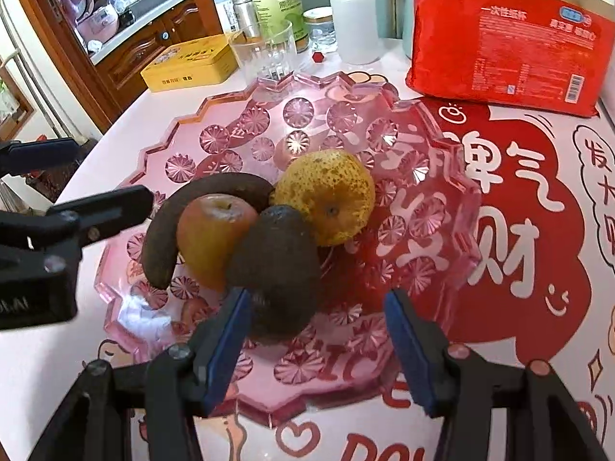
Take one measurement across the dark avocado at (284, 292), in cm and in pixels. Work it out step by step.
Actual size: about 6.6 cm
Opposite edges: (253, 223), (301, 330)
Size in pixels = sqrt((301 - 253)^2 + (330 - 223)^2) = 117 px
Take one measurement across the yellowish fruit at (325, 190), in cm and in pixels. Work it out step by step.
Actual size: about 6.4 cm
Opposite edges: (293, 162), (364, 225)
Size in pixels = sqrt((364 - 293)^2 + (225 - 162)^2) = 95 px
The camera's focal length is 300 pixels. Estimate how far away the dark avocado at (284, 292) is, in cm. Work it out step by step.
Depth = focal length * actual size / size in pixels = 300 * 6.6 / 117 = 16.9 cm
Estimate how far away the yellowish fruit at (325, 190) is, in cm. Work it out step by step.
Depth = focal length * actual size / size in pixels = 300 * 6.4 / 95 = 20.2 cm
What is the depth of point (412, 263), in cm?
17.3
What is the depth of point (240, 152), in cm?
27.3
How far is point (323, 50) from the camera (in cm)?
40.6
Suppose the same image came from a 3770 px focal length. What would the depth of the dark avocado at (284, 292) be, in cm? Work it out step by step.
Depth = focal length * actual size / size in pixels = 3770 * 6.6 / 117 = 212.7 cm
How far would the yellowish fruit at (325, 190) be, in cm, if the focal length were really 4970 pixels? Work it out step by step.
Depth = focal length * actual size / size in pixels = 4970 * 6.4 / 95 = 334.8 cm
